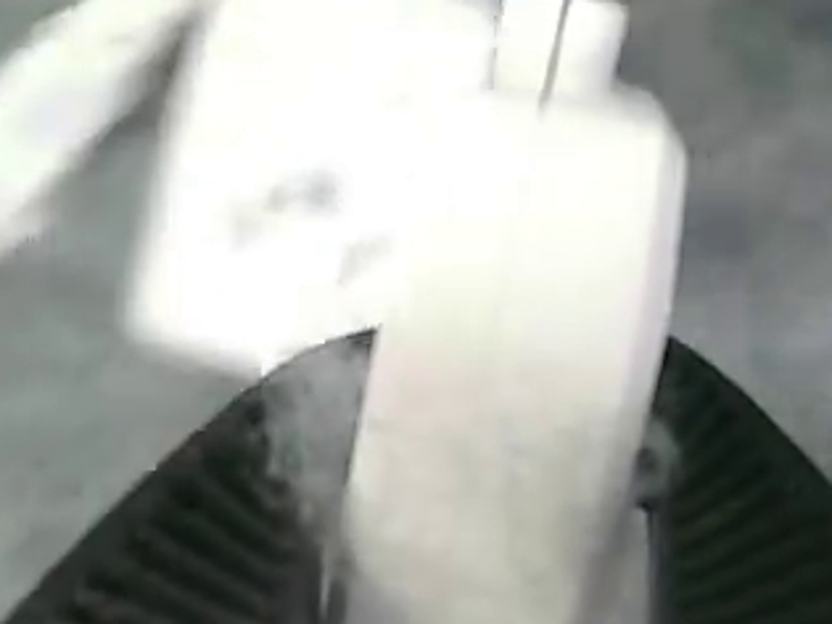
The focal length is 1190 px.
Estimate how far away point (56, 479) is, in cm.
16.5
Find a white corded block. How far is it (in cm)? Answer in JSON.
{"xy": [521, 345], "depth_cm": 10.5}
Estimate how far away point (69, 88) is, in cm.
13.1
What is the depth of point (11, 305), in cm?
15.3
